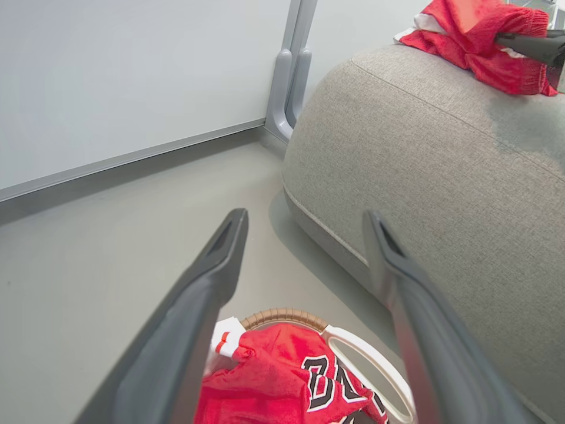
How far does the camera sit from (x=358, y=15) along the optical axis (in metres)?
0.69

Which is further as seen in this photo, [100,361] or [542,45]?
[100,361]

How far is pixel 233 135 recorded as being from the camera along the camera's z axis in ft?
2.42

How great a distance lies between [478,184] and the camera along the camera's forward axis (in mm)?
267

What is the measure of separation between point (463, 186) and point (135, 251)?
18.16 inches

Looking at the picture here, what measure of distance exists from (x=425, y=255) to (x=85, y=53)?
493 millimetres

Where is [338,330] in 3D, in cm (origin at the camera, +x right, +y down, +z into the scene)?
(5.6, 11.5, 27.8)

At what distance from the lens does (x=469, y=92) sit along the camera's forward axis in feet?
0.96

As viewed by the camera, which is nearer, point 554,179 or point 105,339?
point 554,179

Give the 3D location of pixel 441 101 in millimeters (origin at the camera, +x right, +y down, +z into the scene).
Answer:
(172, -119, 292)

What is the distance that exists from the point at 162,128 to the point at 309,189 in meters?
0.30

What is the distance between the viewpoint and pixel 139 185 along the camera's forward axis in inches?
21.80

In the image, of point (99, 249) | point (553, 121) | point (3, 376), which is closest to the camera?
point (553, 121)

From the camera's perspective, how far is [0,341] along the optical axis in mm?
341

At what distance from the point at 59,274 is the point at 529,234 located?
0.57 meters

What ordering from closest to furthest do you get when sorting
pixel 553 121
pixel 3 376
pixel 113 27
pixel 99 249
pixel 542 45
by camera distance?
pixel 542 45 → pixel 553 121 → pixel 3 376 → pixel 113 27 → pixel 99 249

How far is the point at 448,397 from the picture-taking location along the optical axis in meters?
0.05

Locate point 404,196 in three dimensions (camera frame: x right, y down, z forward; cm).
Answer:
(13.9, -1.8, 31.6)

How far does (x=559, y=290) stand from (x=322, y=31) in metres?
0.65

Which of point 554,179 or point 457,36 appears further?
point 457,36

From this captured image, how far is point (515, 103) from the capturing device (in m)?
0.29

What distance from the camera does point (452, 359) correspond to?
5.5 centimetres

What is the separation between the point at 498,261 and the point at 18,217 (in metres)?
0.66
